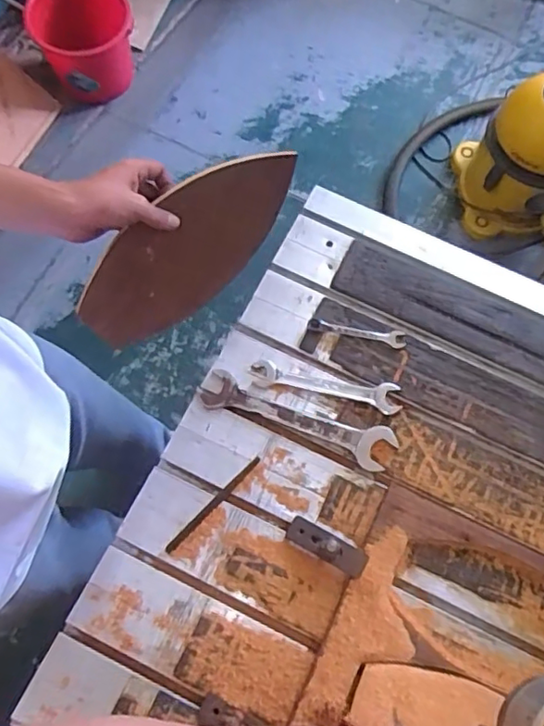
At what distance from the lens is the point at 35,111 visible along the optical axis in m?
1.605

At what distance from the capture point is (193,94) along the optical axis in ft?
5.926

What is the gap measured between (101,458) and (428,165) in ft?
4.287

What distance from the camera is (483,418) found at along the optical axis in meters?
0.738

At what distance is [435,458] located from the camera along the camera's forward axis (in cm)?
72.1

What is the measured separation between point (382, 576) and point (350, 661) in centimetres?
9.4

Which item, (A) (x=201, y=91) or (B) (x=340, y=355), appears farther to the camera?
(A) (x=201, y=91)

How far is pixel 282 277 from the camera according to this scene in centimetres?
80.5

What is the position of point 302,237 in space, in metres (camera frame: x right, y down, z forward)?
(0.043, -0.180, 0.822)

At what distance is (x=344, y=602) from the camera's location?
66.2cm

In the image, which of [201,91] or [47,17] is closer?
[47,17]

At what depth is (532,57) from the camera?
192.2 centimetres

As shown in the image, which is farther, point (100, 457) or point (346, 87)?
point (346, 87)

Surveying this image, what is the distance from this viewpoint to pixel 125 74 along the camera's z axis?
1.627m

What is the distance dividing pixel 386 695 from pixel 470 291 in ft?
1.669

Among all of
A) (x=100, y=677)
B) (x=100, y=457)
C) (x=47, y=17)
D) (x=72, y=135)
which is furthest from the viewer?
(x=72, y=135)

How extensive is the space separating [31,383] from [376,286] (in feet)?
1.519

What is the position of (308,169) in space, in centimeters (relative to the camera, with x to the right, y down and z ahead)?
(11.4, -60.2, 177.7)

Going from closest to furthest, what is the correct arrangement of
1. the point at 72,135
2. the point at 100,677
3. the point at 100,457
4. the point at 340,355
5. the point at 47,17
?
1. the point at 100,677
2. the point at 340,355
3. the point at 100,457
4. the point at 47,17
5. the point at 72,135

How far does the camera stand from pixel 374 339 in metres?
0.772

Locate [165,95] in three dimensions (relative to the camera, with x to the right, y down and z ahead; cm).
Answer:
(-33.2, -83.3, 180.3)

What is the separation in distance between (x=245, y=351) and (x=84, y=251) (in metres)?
1.044

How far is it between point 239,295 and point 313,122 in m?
0.650
